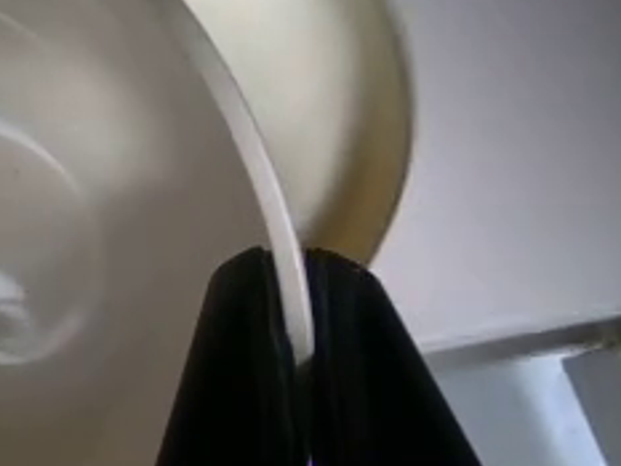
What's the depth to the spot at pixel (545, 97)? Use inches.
9.5

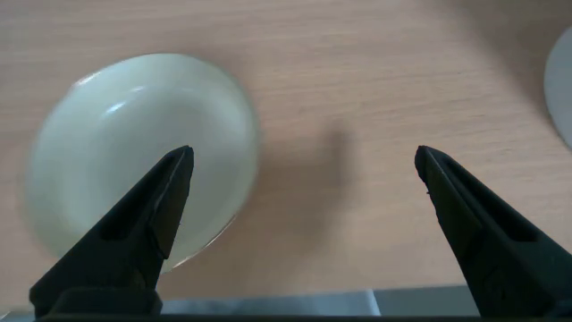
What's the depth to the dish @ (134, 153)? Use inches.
7.8

